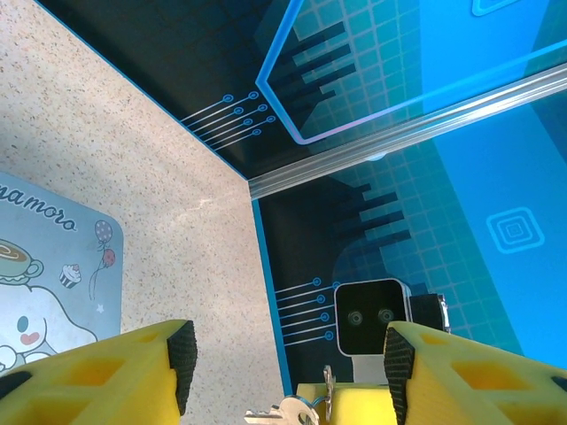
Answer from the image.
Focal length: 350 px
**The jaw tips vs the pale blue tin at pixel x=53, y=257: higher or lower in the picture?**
The jaw tips are lower in the picture.

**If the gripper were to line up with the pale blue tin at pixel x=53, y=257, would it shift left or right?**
My answer: left.

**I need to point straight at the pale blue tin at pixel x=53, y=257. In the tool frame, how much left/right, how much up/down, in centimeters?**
It's 14.2 cm left and 4.5 cm down in the gripper's frame.

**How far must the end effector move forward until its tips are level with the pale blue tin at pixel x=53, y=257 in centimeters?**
10.2 cm in the pointing direction.

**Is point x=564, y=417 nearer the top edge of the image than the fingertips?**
No.

